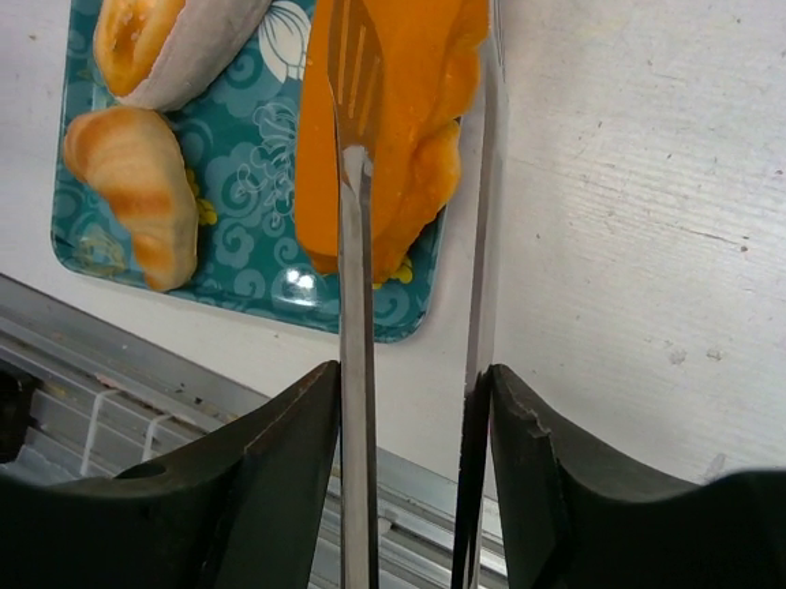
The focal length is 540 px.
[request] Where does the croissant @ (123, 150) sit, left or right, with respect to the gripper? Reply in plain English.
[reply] I'd say left.
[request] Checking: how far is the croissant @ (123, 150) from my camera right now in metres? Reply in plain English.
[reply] 0.273 m from the camera.
